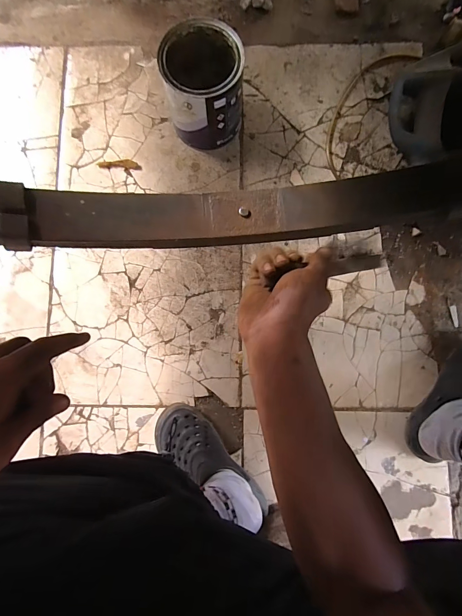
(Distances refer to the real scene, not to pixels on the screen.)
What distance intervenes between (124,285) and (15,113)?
42.4cm

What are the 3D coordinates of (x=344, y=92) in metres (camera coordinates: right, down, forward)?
(0.239, -0.455, 0.654)

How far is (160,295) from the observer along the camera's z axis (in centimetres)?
64.8

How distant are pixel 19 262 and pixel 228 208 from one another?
0.492 m

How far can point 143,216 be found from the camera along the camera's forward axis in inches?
15.36

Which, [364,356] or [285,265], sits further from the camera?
[364,356]

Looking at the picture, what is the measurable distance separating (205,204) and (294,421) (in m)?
0.284

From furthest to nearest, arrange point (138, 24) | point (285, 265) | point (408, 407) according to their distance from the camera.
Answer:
point (138, 24) → point (408, 407) → point (285, 265)

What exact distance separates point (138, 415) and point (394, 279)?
59.8 centimetres

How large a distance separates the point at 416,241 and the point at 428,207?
0.311 meters

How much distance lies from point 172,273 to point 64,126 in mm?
392

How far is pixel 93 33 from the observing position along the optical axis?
66.5 centimetres

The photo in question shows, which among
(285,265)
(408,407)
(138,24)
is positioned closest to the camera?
(285,265)

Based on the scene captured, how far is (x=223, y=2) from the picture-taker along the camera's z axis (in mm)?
671

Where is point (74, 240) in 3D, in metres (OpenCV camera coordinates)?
(-0.184, -0.079, 0.366)

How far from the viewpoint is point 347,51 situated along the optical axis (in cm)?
66.0

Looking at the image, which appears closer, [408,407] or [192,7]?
[408,407]

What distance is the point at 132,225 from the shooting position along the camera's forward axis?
0.388 metres

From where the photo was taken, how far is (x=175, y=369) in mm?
633

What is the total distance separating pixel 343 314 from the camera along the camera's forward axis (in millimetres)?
641

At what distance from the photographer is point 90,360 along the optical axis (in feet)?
2.082

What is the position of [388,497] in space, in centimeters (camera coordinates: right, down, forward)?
(29.8, 36.0, 58.7)

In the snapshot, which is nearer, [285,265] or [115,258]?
[285,265]
